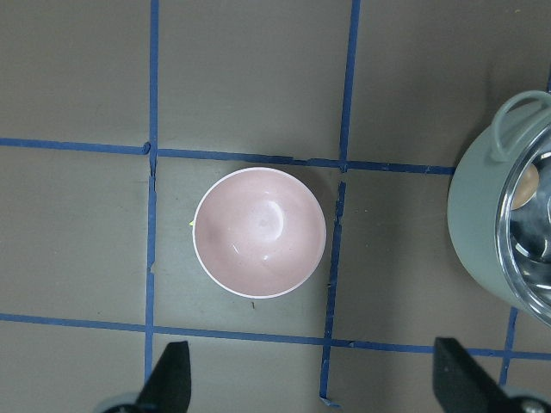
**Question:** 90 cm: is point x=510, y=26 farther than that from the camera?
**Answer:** No

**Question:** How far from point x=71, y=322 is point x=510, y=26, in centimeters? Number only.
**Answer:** 66.8

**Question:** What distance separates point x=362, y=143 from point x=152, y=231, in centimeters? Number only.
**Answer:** 28.9

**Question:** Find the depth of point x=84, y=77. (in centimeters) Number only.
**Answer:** 49.0

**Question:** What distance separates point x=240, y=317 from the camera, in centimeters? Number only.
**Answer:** 53.0

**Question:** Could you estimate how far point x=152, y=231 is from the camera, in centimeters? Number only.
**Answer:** 51.6

